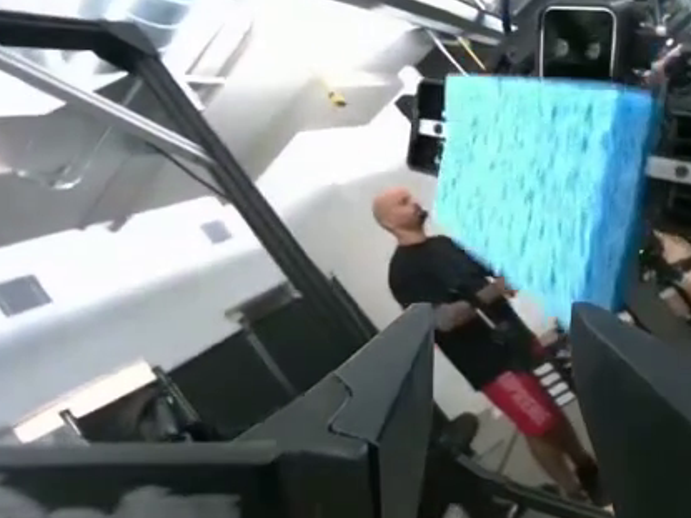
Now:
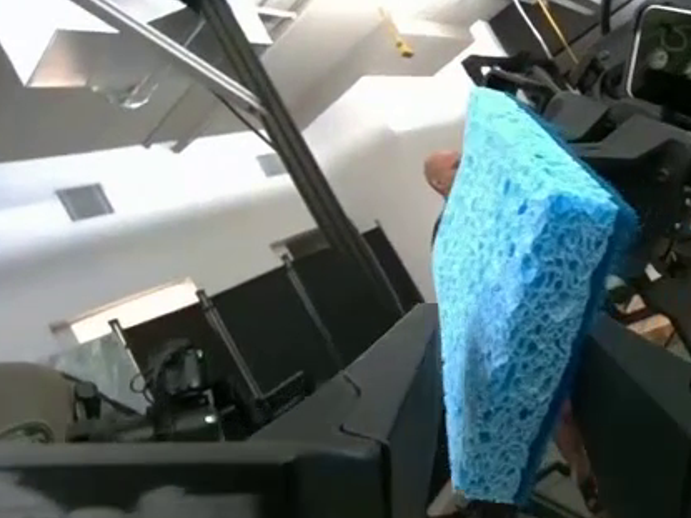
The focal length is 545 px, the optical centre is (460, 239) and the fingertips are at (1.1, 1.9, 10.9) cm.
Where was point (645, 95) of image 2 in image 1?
[556, 74]
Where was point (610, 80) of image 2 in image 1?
[520, 72]
